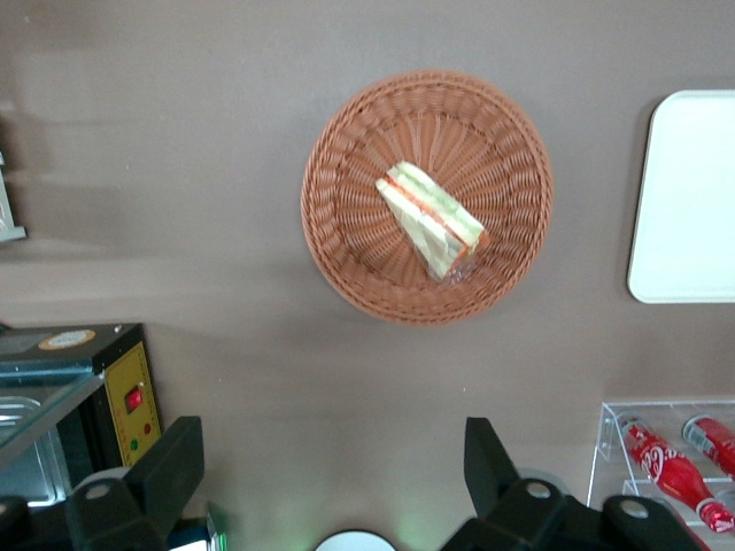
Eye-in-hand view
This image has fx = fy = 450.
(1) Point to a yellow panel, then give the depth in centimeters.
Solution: (126, 390), 55.1 centimetres
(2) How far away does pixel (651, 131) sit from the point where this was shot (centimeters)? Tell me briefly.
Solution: 54.6 centimetres or so.
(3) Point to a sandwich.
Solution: (434, 218)
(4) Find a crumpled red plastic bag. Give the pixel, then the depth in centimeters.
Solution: I can't see the crumpled red plastic bag here.
